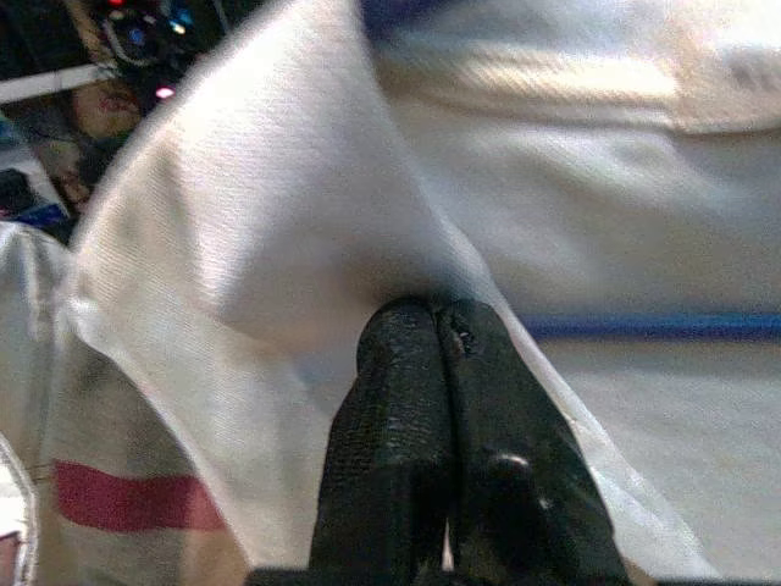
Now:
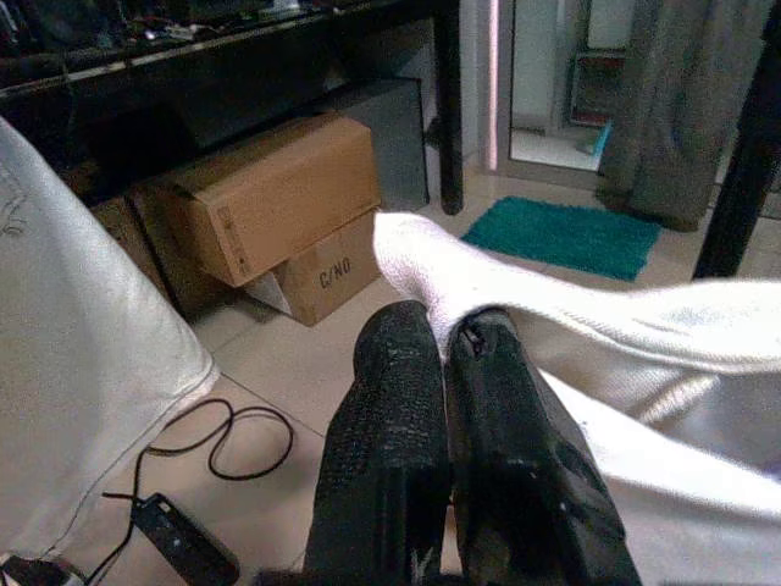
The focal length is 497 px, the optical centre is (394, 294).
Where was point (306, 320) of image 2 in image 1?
hidden
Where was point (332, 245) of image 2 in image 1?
hidden
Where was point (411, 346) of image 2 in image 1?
on the gripper
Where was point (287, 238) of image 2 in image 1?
hidden
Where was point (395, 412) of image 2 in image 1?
on the gripper
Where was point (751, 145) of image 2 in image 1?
out of view
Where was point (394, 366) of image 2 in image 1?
on the gripper
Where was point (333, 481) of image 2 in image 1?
on the gripper
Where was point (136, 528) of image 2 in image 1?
out of view
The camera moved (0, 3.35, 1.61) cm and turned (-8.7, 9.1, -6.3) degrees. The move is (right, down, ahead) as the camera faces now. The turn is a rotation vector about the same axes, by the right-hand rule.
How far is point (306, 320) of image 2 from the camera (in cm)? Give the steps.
Same point in image 1: hidden, so can't triangulate
Depth by eye ≈ 126.4 cm
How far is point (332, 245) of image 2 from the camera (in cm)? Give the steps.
Same point in image 1: hidden, so can't triangulate
Depth by eye ≈ 122.4 cm
